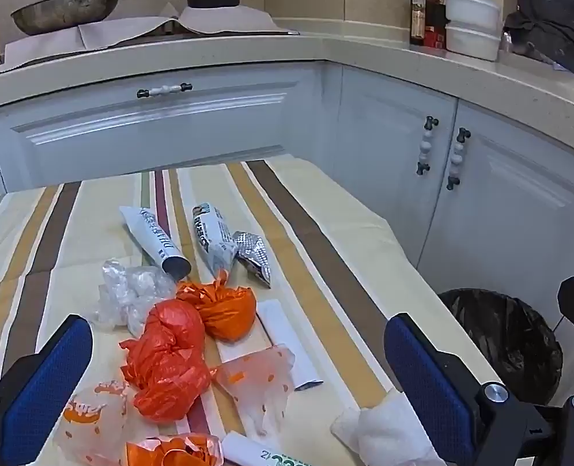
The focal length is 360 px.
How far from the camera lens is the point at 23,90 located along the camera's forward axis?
0.499m

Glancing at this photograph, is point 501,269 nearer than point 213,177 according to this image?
No

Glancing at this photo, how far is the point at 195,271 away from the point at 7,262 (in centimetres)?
21.9

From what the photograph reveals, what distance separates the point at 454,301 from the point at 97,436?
1.854 ft

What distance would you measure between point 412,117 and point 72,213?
24.41 inches

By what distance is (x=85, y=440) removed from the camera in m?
0.146

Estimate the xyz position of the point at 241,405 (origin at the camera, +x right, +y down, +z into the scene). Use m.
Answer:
(-0.026, 0.112, 0.211)

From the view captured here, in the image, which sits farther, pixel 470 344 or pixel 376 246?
pixel 376 246

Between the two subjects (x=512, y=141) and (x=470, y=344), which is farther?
(x=512, y=141)

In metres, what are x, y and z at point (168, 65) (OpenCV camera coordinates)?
(-0.231, -0.339, 0.632)

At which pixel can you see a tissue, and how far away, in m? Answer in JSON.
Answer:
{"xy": [382, 435], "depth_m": 0.174}

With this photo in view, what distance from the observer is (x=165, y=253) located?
28.9 cm

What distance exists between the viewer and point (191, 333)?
21.9 cm

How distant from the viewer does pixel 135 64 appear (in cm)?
59.6

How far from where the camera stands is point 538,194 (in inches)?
18.26

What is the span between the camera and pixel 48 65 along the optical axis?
1.649 ft

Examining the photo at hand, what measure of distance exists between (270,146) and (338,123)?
0.183 m

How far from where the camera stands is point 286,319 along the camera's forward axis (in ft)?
0.898
